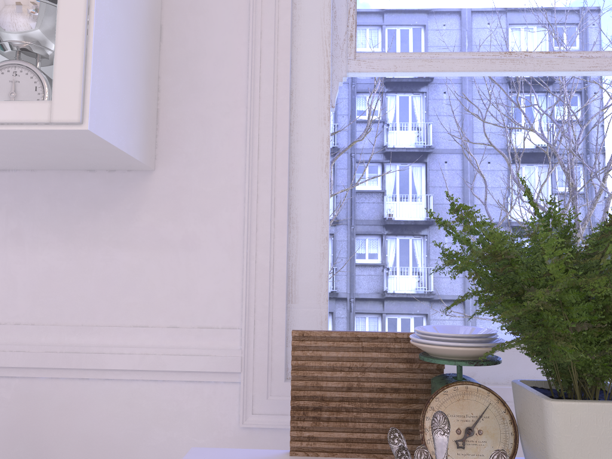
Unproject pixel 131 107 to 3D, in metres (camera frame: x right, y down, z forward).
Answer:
(-0.41, -0.28, 1.24)

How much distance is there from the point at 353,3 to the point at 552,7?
1.89 feet

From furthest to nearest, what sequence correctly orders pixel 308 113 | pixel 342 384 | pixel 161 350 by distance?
pixel 308 113
pixel 161 350
pixel 342 384

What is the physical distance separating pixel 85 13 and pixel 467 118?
4.21 m

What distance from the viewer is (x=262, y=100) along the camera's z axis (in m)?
1.40

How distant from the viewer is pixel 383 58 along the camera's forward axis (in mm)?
1535

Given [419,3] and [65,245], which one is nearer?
[65,245]

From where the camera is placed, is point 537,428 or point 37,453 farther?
point 37,453

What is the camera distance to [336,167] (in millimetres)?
4765

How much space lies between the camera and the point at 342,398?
1.02 metres

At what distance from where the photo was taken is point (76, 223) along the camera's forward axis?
1397mm

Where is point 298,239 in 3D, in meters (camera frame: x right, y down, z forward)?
(-0.02, 0.03, 1.40)

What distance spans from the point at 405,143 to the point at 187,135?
360 cm

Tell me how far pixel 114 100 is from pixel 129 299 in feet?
1.69

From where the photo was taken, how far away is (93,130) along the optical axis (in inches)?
40.9

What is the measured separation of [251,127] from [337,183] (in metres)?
3.40

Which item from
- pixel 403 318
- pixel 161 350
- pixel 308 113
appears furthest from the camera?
pixel 403 318

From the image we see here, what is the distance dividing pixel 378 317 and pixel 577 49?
3.36m

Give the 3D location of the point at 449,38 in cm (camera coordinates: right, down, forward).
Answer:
(42, -56, 155)

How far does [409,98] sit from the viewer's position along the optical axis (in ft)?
15.7

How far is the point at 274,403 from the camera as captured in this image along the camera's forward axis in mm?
1324

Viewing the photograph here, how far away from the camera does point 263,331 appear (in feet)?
4.40
